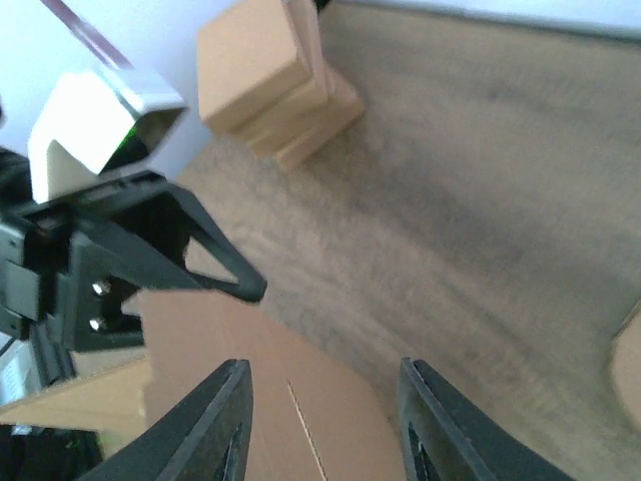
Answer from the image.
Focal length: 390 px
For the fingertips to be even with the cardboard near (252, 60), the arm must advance 16.3 inches.
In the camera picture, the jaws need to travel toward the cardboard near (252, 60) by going up.
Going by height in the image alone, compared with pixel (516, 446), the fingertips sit higher.
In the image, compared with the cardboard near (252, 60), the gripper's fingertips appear lower.
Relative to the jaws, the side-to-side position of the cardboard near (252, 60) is 3.2 inches to the left.
